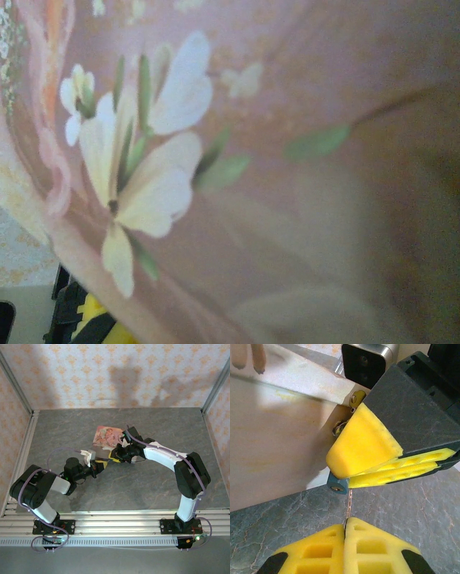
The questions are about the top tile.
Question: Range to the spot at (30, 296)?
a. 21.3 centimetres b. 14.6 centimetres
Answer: b.

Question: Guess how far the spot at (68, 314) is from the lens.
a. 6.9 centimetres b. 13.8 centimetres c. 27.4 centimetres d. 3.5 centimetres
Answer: b.

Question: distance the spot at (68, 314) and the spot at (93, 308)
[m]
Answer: 0.015 metres

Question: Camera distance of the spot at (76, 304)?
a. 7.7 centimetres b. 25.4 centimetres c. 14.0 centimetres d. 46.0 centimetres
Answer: c.

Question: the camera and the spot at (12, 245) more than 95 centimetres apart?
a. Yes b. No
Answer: b.

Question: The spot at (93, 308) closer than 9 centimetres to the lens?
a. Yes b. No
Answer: b.

